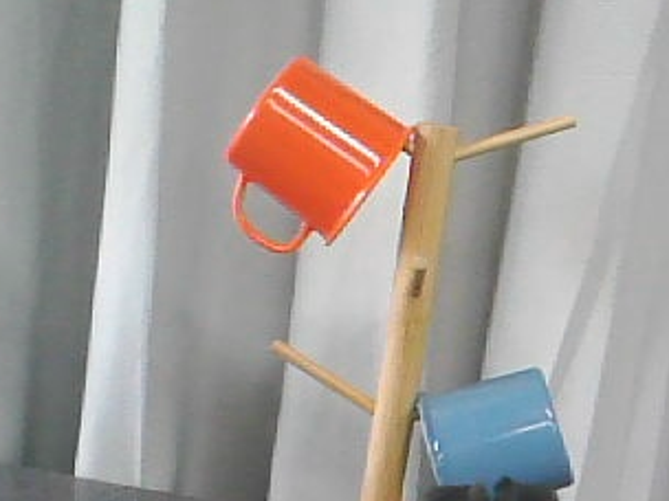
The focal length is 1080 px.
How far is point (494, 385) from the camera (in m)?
0.571
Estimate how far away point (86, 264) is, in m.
0.760
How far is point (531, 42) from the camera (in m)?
0.694
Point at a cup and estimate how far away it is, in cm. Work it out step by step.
Pixel: (313, 141)
Opposite edges: (243, 124), (362, 204)
Span in pixels = sqrt((362 - 243)**2 + (204 - 124)**2) = 143 px
Real span ~ 6.8 cm
Depth = focal length * real span / span in pixels = 1080 * 6.8 / 143 = 51.4 cm
